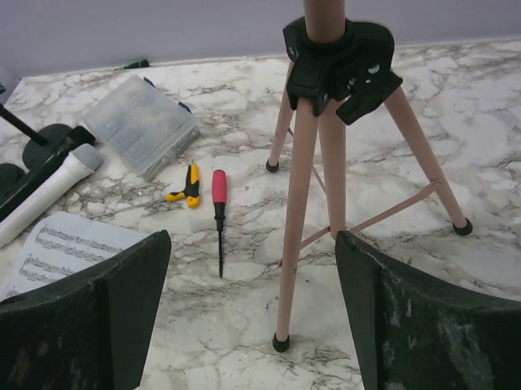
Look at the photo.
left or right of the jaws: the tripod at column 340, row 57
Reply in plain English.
It's right for the tripod at column 340, row 57.
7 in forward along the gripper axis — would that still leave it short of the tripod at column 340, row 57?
no
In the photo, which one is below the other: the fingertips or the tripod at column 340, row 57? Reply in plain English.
The fingertips appear below the tripod at column 340, row 57 in the photo.
